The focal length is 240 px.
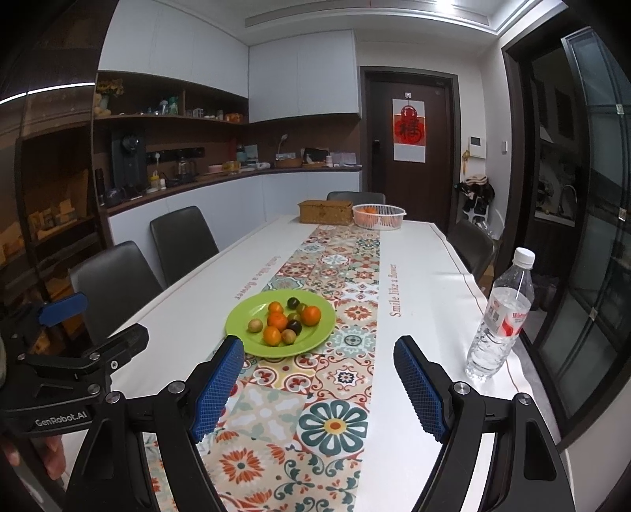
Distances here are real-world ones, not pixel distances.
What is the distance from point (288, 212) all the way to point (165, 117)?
1.396m

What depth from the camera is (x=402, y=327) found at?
0.464 metres

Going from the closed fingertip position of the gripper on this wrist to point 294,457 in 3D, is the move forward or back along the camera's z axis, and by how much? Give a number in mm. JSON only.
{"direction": "forward", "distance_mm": 107}

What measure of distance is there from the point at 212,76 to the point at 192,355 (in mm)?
1975

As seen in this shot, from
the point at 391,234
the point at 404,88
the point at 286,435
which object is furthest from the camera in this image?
the point at 404,88

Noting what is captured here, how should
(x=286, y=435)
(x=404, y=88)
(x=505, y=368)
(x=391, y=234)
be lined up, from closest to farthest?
(x=286, y=435), (x=505, y=368), (x=391, y=234), (x=404, y=88)

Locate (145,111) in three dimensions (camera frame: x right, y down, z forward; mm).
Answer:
(-1181, -1089, 1057)

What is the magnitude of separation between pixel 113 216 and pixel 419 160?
2.534m

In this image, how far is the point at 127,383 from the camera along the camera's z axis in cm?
30.7

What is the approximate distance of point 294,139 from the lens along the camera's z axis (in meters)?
2.163

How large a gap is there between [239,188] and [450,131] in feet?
6.896

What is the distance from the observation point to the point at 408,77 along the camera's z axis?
67.03 inches

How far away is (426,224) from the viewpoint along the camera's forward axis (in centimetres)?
118.5

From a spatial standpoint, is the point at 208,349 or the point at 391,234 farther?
the point at 391,234

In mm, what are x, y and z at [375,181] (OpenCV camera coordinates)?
(584, -931, 2361)

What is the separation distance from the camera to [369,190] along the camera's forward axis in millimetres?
2332

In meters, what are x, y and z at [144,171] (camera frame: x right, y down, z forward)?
(-1.147, -0.654, 1.194)

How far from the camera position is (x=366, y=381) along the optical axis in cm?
34.8

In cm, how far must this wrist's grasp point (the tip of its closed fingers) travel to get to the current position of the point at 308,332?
33.4

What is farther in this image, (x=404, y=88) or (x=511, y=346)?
(x=404, y=88)

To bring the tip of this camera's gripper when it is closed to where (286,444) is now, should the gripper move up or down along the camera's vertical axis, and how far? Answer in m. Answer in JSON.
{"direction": "down", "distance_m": 0.186}

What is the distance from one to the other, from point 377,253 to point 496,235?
1561 mm

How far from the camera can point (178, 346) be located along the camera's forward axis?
41.6cm

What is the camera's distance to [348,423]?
28.0 cm

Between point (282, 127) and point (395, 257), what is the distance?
2.042 metres

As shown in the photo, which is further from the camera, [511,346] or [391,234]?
[391,234]

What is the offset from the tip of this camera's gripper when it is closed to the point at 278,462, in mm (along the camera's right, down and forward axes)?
(-51, 198, 98)
